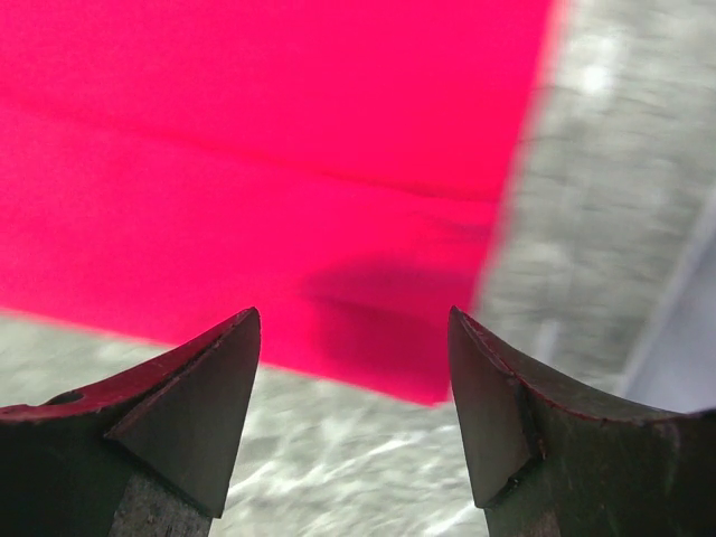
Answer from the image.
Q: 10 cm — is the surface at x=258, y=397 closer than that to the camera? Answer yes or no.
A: No.
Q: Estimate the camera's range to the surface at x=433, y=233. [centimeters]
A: 17.0 cm from the camera.
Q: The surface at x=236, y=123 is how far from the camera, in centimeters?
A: About 16.1 cm.
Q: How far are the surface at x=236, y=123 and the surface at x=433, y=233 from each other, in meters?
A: roughly 0.084 m
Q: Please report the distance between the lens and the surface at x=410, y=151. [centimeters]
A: Its depth is about 16.2 cm.
